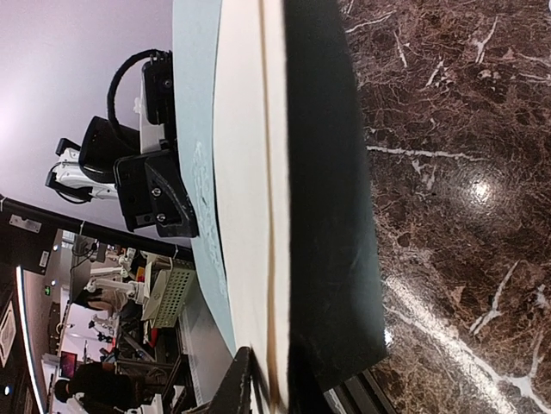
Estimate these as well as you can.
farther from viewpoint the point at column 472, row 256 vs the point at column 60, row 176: The point at column 60, row 176.
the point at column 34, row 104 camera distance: 20.8 inches.
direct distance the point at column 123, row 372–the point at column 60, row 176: 111.6 inches.
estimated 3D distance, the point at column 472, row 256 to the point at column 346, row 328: 8.4 inches.
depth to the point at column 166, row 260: 35.5 inches.
